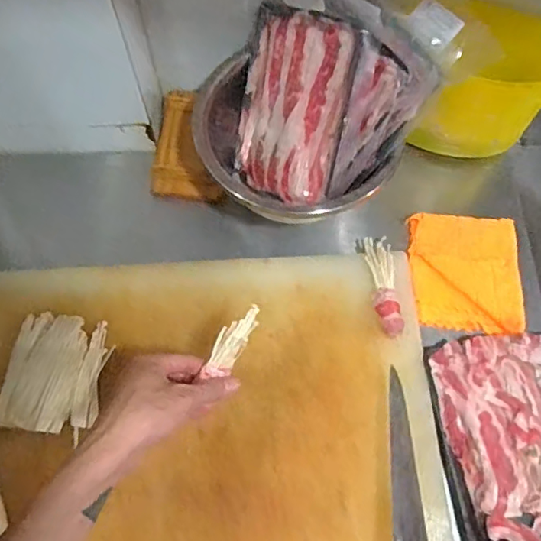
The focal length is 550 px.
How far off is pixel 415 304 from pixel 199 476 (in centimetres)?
32.0

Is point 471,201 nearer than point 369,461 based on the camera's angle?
No

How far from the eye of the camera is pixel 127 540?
0.573 meters

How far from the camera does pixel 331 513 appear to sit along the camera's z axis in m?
0.588

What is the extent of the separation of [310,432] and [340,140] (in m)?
0.334

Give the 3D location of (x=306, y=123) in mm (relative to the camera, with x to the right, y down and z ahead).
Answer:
(43, -173, 638)

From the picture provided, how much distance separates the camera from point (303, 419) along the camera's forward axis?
2.040 feet

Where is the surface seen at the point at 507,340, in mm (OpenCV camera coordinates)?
(277, 81, 642)

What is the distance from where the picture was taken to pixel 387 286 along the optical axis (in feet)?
2.138

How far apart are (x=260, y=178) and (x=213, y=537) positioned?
1.383ft

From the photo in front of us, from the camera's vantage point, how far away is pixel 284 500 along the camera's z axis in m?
0.596

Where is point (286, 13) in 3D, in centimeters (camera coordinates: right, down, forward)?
(1.8, -29.4, 61.9)

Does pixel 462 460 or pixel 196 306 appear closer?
pixel 462 460

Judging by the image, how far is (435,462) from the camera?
60.3 centimetres

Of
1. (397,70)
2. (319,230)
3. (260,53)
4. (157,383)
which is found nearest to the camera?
(157,383)

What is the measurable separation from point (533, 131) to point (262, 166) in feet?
1.447

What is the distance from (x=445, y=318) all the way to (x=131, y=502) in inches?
16.34

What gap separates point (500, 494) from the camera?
58.3 cm

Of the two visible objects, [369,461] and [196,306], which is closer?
[369,461]

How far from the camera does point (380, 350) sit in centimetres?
63.7

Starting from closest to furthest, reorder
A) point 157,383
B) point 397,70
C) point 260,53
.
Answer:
point 157,383 → point 397,70 → point 260,53

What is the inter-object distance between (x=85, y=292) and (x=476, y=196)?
1.934 feet

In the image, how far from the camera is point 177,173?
2.370ft
